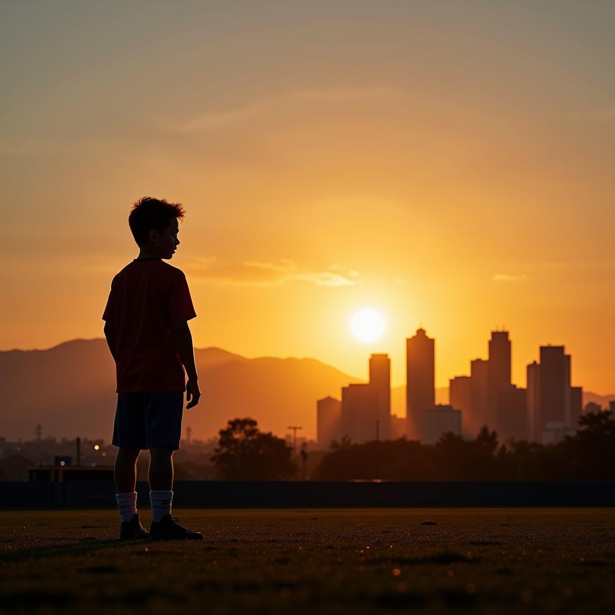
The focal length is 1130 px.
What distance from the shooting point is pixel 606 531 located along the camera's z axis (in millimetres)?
9992

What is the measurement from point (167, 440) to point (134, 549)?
4.12 feet

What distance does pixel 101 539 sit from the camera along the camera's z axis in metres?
7.25

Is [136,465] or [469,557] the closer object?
[469,557]

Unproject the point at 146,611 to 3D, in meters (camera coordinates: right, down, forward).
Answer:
(-0.49, 0.92, 3.44)

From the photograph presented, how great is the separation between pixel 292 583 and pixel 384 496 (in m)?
38.2

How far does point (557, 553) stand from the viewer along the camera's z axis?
19.6 feet

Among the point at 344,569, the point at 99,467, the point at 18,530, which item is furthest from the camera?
the point at 99,467

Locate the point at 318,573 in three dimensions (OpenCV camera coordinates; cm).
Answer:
(4, 107, 455)

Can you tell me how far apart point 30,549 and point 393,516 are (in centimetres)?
1250

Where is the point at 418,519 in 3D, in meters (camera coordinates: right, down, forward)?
(1.54, 2.95, 15.77)

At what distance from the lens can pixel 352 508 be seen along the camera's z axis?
33.7m

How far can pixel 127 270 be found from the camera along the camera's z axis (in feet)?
24.8

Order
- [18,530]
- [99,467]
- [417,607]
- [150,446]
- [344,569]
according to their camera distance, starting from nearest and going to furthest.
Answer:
[417,607], [344,569], [150,446], [18,530], [99,467]

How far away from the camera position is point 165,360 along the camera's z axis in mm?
7266

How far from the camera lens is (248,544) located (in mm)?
6621

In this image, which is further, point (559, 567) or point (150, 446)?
point (150, 446)

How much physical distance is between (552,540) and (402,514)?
569 inches

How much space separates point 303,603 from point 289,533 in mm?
5017

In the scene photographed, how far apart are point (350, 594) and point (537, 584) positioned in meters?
0.80

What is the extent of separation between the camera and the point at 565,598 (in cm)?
380

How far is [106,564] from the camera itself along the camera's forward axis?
487 cm
